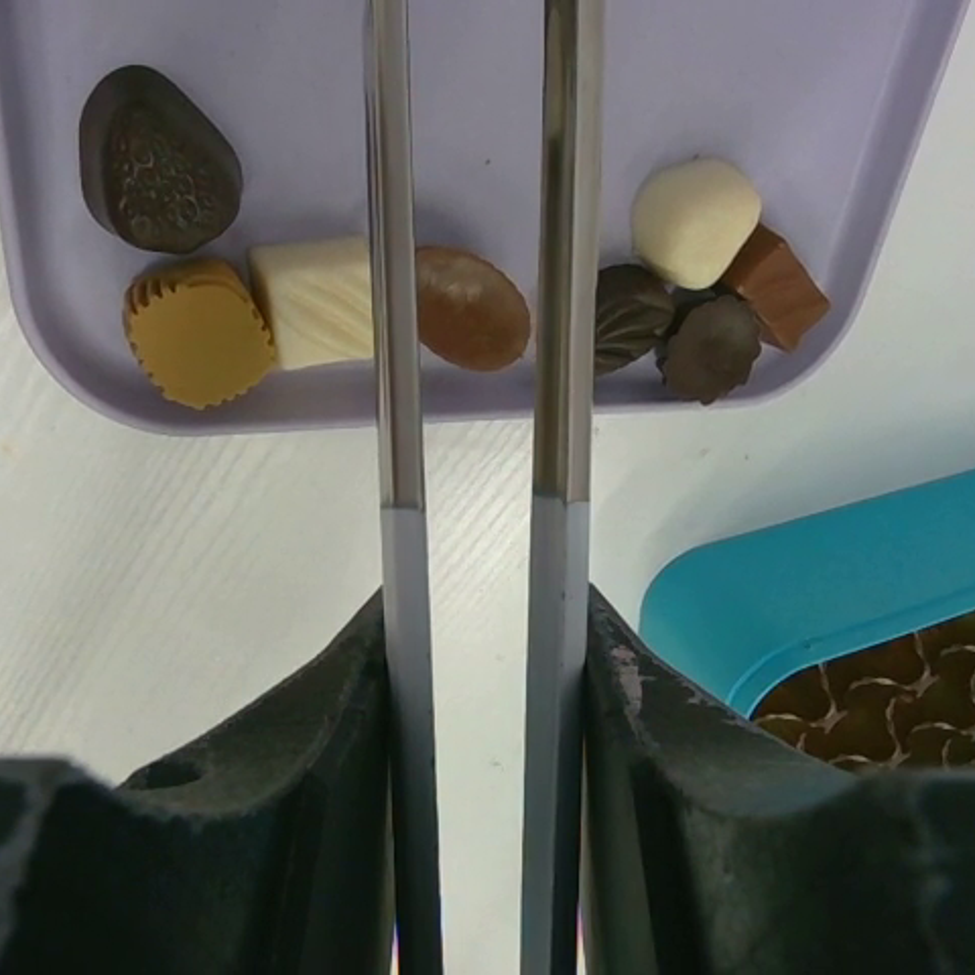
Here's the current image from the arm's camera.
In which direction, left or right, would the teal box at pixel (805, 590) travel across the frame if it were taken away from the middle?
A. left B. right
B
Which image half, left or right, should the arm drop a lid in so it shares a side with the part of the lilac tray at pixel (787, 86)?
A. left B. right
B
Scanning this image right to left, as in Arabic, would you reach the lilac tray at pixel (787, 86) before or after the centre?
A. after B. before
B
